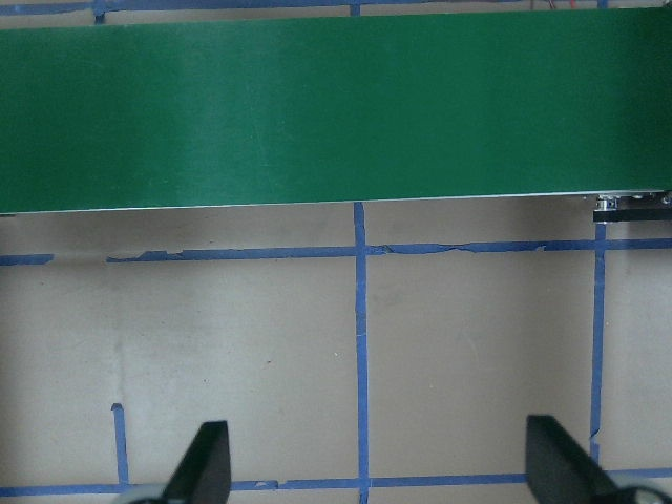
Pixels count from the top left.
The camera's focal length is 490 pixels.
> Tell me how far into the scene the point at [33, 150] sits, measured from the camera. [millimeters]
The camera is 403 millimeters from the point at [33, 150].
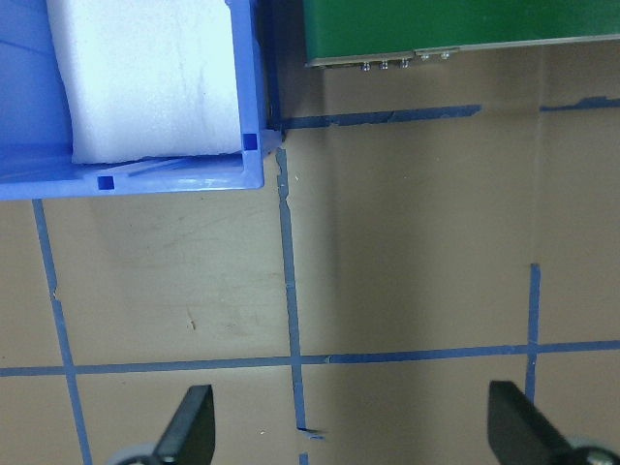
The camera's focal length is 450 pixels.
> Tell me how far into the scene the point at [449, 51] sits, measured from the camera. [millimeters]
The camera is 328 millimeters from the point at [449, 51].
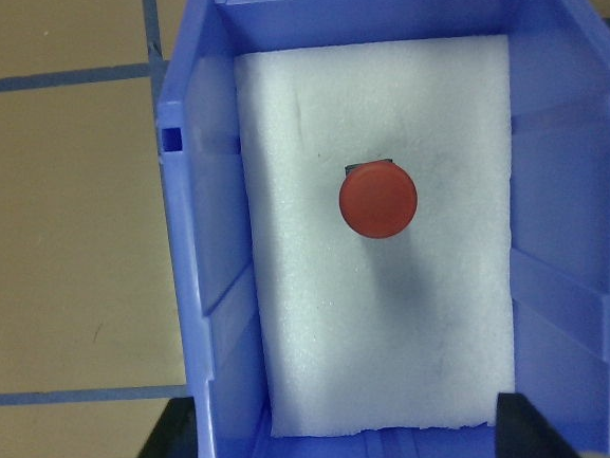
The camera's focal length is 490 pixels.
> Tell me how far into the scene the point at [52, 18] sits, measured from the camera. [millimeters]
The camera is 345 millimeters from the point at [52, 18].
